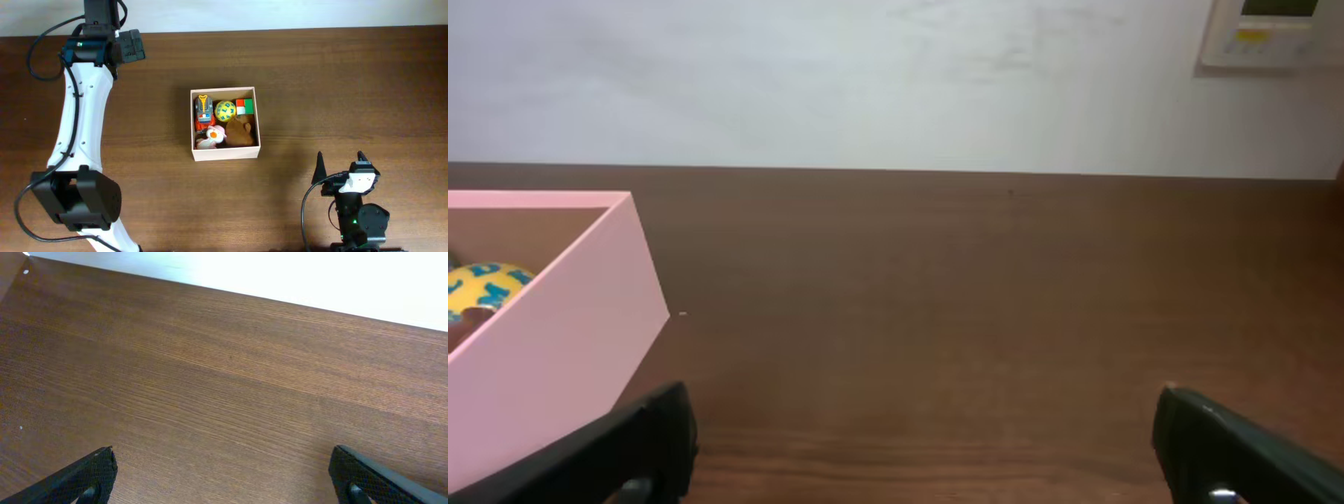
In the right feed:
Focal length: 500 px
* **end effector lateral offset to the ball near <480, 287>:** left by 26.5 cm
* **fingertip approach distance the ball near <480, 287>:** 17.3 cm
